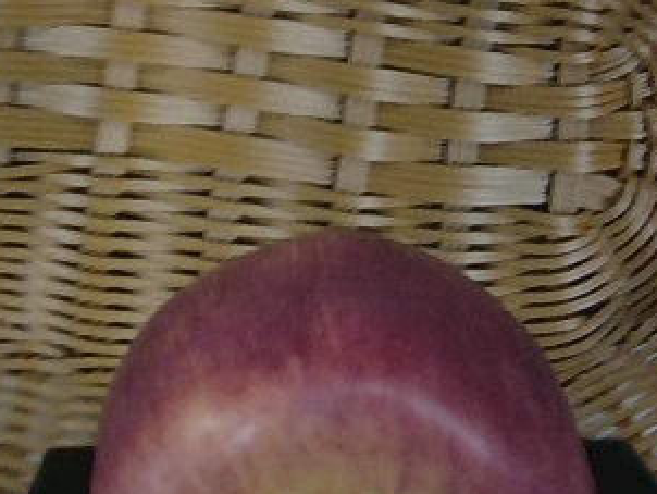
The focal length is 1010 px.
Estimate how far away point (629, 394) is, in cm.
28.9
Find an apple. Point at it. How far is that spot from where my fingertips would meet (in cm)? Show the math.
Where the fingertips would meet: pixel (333, 486), depth ≈ 16.0 cm
Apple: pixel (338, 447), depth ≈ 12.0 cm
Ahead = object depth − fingertip depth = 12.0 − 16.0 = -4.0 cm
Right of the fingertips ≈ -0.2 cm
Down from the fingertips ≈ -1.9 cm
Straight-line distance = √(ahead² + right² + down²) = √((-4.0)² + (-0.2)² + (-1.9)²) = 4.4 cm
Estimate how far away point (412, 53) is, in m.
0.280
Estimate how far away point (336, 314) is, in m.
0.132
